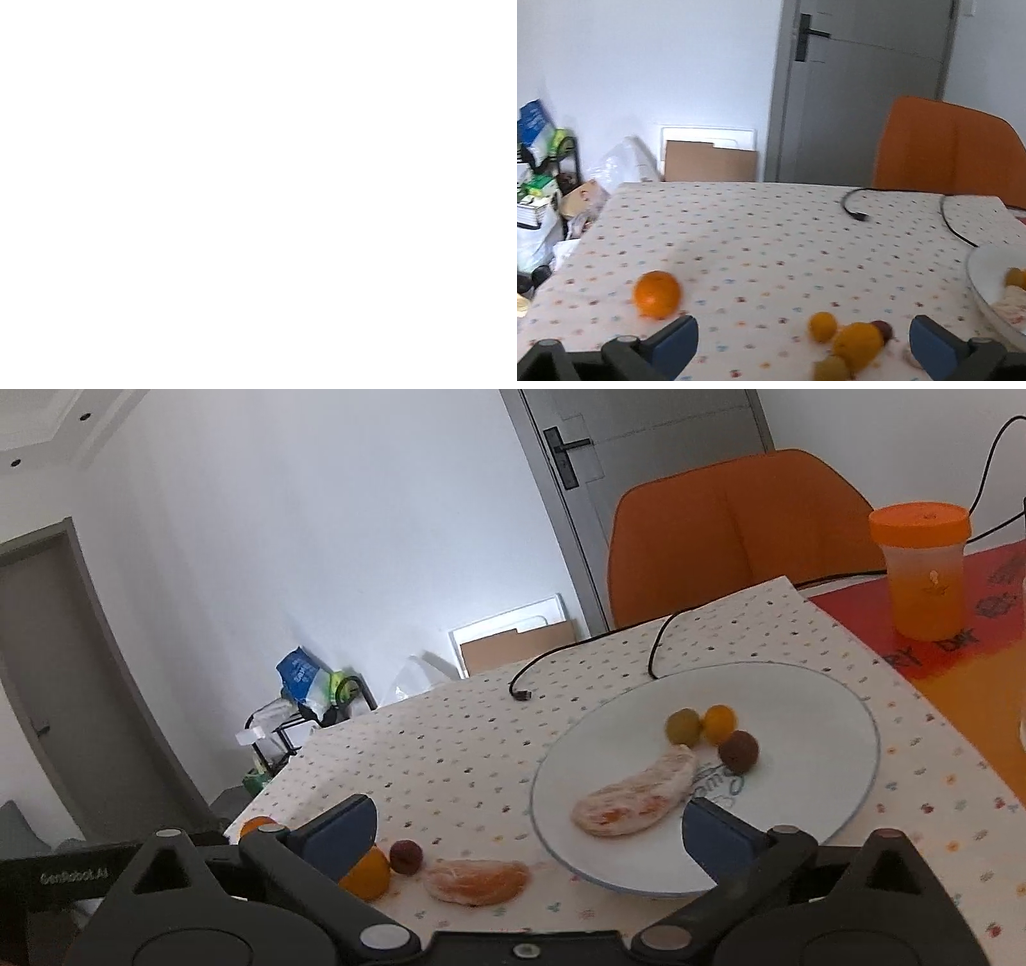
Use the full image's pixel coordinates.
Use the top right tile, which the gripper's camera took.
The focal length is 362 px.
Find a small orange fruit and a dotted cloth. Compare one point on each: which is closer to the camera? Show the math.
Small orange fruit: at (822, 326), depth ≈ 28.9 cm
Dotted cloth: at (761, 240), depth ≈ 42.3 cm
Compare the depths: 28.9 < 42.3
Closer: small orange fruit
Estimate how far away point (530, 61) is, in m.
1.267
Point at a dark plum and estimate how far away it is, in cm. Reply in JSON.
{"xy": [883, 328], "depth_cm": 29.1}
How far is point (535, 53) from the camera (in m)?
1.253
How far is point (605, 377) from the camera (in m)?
0.083
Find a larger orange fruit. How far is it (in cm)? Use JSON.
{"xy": [858, 346], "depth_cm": 25.7}
